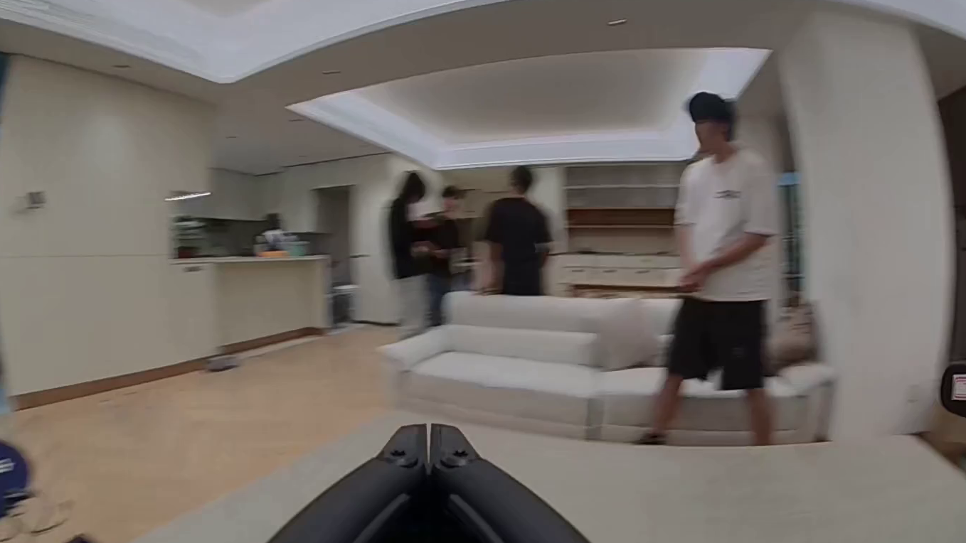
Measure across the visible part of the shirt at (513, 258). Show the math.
Actual size ~ 71.9 cm
Endpoints: (507, 293), (524, 198)
Size in the image = sqrt((524 - 507)**2 + (293 - 198)**2) = 97 px
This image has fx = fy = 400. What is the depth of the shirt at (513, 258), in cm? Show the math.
Depth = focal length * actual size / size in the image = 400 * 71.9 / 97 = 296.5 cm
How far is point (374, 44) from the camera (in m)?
2.328
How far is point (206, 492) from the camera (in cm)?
142.7
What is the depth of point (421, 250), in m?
3.063
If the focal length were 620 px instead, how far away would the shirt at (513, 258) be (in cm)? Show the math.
Depth = focal length * actual size / size in the image = 620 * 71.9 / 97 = 459.6 cm
